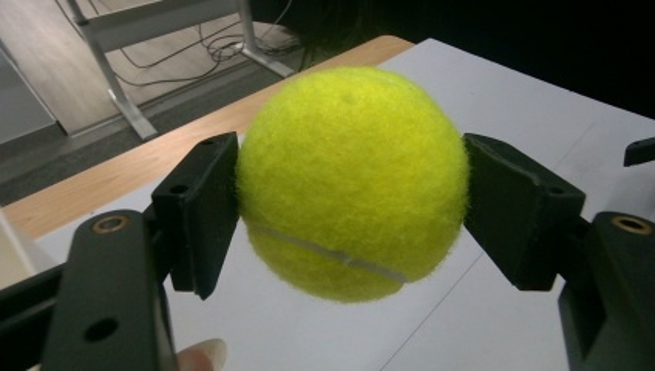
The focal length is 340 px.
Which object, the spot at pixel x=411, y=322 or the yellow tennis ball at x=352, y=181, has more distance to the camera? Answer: spot at pixel x=411, y=322
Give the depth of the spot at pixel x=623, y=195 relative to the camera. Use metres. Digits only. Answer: 0.357
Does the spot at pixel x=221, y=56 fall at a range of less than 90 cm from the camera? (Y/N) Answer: N
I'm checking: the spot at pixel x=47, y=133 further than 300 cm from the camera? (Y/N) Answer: N
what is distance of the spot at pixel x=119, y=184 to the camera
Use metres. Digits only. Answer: 0.398
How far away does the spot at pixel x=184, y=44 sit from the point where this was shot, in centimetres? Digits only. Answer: 221.9
